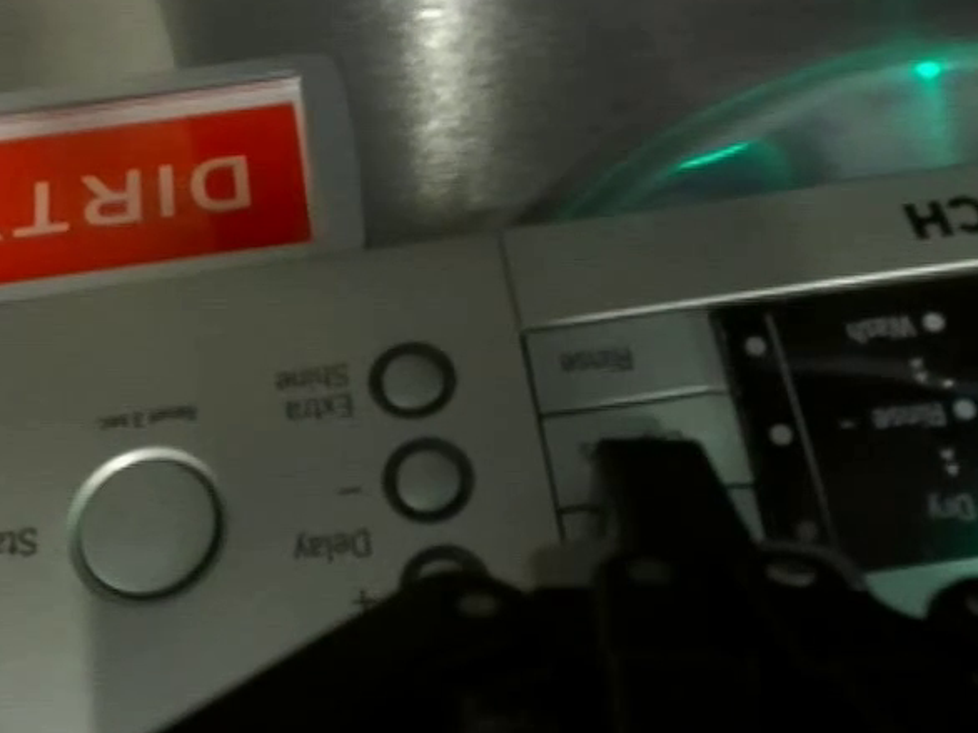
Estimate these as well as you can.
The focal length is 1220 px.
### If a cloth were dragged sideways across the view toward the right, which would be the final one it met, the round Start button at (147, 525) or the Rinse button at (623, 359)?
the Rinse button

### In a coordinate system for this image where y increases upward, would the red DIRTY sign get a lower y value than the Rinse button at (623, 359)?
no

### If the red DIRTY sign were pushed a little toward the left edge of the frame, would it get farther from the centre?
yes

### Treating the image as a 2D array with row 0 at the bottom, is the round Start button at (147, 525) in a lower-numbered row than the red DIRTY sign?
yes

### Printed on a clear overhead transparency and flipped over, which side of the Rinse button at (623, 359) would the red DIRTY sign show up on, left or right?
right

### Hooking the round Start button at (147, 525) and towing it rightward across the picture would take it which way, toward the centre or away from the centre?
toward the centre

